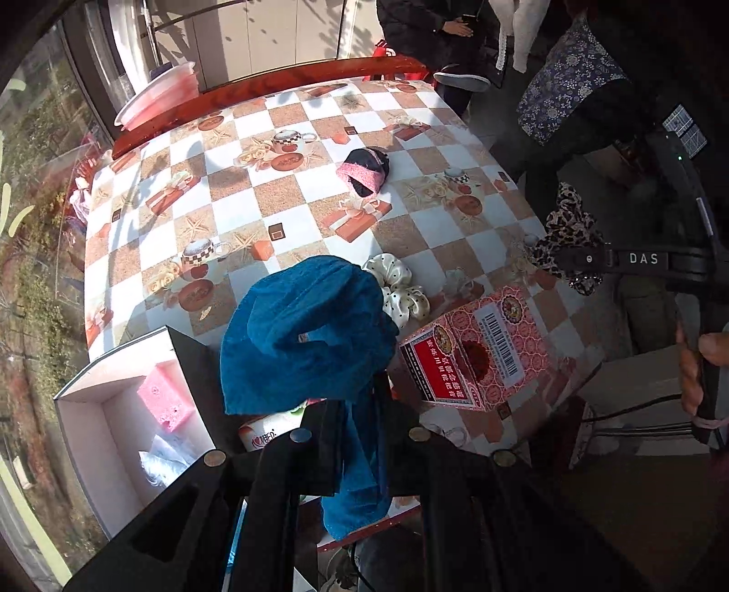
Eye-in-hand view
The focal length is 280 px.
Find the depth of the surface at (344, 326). 104 millimeters
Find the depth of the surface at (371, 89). 459 millimeters
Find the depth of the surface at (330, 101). 433 millimeters
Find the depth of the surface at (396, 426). 84 millimeters
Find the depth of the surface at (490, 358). 179 millimeters
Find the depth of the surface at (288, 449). 71 millimeters
